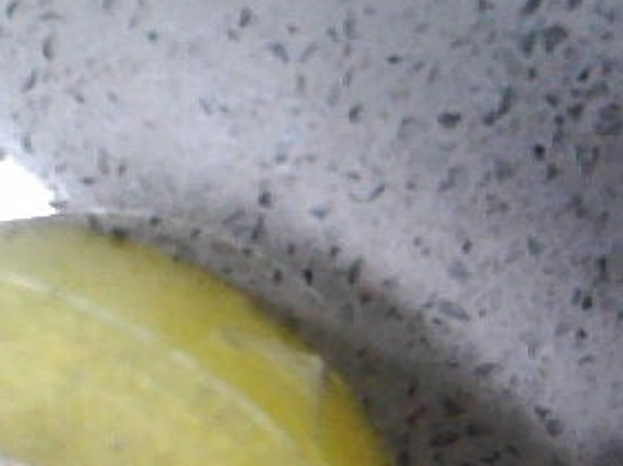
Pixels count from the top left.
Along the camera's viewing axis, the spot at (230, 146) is 136 millimetres out.
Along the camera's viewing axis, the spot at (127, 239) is 134 millimetres out.
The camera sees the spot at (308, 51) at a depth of 135 millimetres.
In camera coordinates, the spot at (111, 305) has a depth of 93 millimetres.
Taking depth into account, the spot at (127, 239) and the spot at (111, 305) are 42 millimetres apart.
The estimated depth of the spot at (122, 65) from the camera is 136 millimetres.
